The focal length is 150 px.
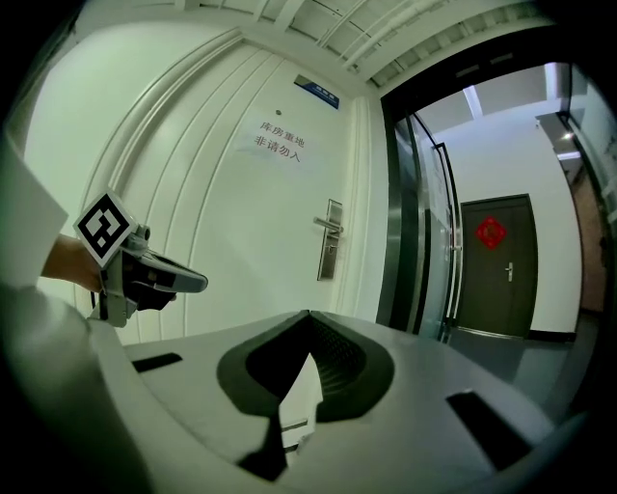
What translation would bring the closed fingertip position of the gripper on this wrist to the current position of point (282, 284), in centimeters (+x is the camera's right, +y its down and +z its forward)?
(-8.7, 8.3, 37.7)

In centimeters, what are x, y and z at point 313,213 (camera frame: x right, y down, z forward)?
(1.3, -11.7, 55.0)

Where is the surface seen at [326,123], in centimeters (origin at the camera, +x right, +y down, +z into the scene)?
(7.7, -58.3, 58.7)

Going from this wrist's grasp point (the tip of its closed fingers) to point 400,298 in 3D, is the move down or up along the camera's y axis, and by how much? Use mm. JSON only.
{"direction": "down", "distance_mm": 219}

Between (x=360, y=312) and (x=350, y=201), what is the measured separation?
0.49 m

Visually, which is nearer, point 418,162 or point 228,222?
point 228,222

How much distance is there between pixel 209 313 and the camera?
35.3cm

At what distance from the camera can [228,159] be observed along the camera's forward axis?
38.5cm

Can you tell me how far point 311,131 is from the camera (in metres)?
0.55

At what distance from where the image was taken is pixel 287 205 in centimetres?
49.7

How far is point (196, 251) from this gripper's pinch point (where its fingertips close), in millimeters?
390

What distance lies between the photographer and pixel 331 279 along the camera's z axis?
0.57 m

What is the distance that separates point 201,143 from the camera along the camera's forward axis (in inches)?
13.16

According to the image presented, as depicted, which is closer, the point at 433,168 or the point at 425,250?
the point at 425,250

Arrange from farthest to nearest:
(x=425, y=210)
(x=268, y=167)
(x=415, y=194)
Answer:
(x=415, y=194) → (x=425, y=210) → (x=268, y=167)

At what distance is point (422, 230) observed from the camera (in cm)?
62.4

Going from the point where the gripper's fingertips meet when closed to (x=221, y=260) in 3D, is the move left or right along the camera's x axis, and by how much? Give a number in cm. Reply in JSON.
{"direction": "left", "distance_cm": 24.9}

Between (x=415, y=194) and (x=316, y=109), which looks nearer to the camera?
(x=316, y=109)

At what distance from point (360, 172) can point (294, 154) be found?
0.32 metres

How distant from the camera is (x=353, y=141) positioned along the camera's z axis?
0.66 meters

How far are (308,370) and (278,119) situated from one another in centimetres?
103.0

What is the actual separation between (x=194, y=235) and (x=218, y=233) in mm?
68

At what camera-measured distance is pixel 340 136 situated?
0.63 metres

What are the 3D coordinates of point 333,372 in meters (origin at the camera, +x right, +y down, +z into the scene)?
(0.015, 0.087, 0.079)

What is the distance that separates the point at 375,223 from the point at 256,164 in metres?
0.56

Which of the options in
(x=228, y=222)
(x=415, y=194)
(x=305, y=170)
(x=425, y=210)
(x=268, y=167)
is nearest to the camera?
(x=228, y=222)

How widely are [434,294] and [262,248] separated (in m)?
0.99
